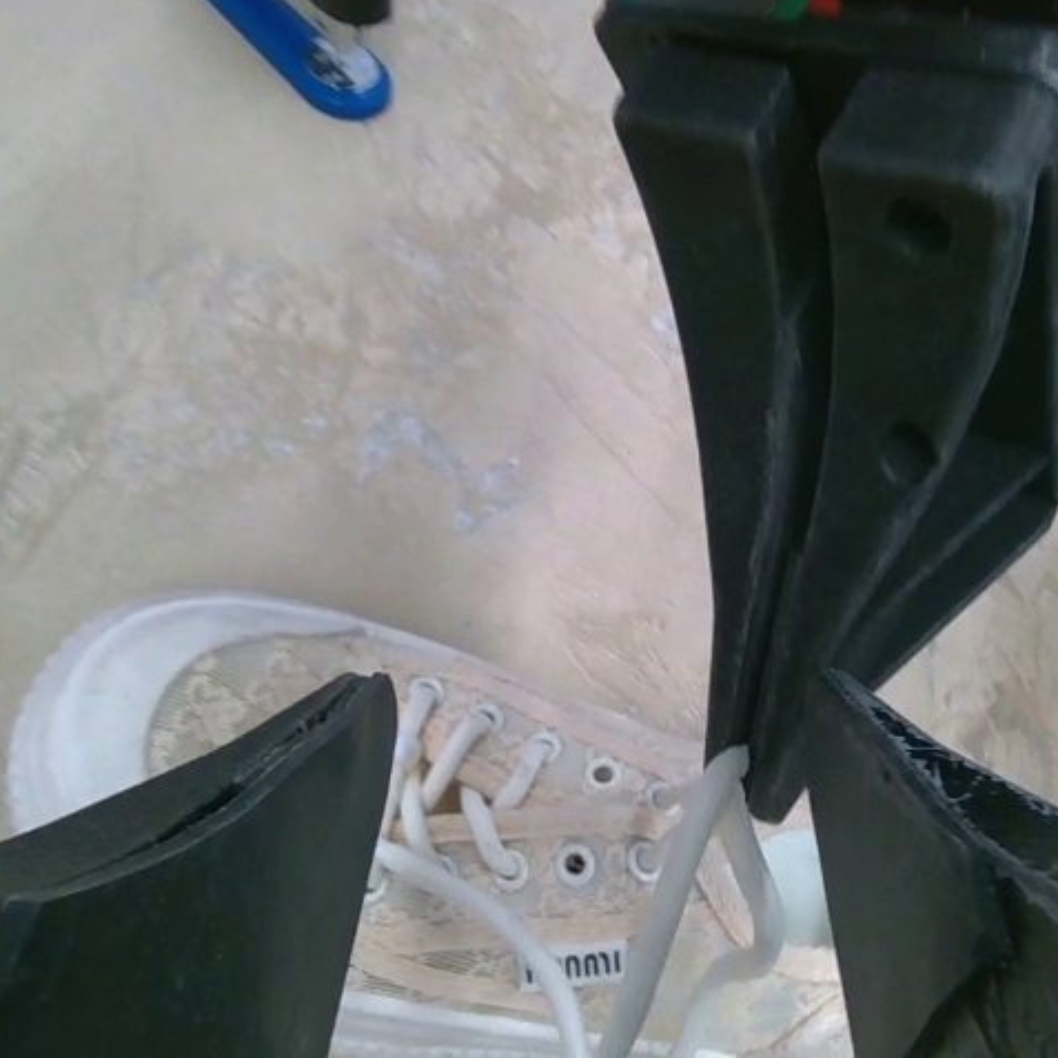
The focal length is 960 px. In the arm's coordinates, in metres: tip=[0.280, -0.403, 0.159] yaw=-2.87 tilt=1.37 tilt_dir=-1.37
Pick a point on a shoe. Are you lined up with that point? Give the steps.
Shoe: at (548, 797)
Going straight down, the gripper lands at: (492, 820)
Error right in the image ≈ 0.013 m
Error up in the image ≈ 0.007 m
Image right, in the arm's axes = (cos(yaw), sin(yaw)) = (cos(-2.87), sin(-2.87)) = (-0.963, -0.268)
Image up, in the arm's axes = (-sin(yaw), cos(yaw)) = (0.268, -0.963)
Move = error right × image right + error up × image up = 0.013 × (-0.963, -0.268) + 0.007 × (0.268, -0.963) = (-0.011, -0.010) m
Target = tip + move = (0.280, -0.403) + (-0.011, -0.010) = (0.269, -0.413) m
Distance to move = √((-0.011)² + (-0.010)²) = 0.015 m
Lined up (within 0.02 m)? 0.015 < 0.02, so yes
